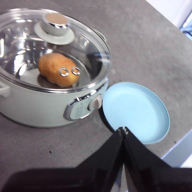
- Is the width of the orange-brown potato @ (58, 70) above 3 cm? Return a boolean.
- true
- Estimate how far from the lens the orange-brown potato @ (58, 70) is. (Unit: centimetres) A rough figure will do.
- about 37 cm
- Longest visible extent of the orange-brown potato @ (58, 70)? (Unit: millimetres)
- about 95 mm
